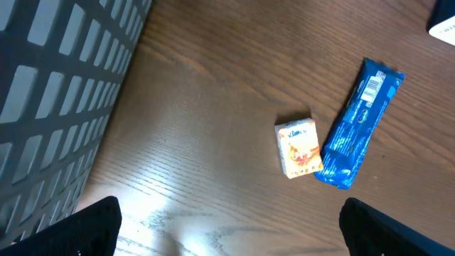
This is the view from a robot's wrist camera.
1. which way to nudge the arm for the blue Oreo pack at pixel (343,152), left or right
right
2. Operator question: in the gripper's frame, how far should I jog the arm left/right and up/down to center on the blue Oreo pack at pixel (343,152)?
right by 16.5cm and down by 10.4cm
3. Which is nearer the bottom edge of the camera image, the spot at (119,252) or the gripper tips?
the spot at (119,252)
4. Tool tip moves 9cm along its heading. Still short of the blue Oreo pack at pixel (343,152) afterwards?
yes
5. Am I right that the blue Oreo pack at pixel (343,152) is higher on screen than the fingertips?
yes
